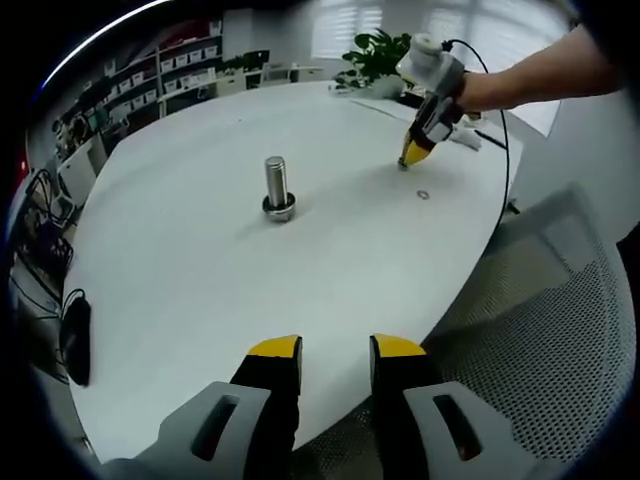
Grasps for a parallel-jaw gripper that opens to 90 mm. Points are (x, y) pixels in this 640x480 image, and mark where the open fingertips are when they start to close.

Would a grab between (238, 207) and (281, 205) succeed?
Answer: No

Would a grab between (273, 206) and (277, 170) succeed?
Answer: Yes

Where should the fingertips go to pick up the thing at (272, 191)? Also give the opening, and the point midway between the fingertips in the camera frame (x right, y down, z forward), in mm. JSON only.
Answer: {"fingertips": [[257, 189], [297, 186]], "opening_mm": 41, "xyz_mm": [-55, -56, 203]}

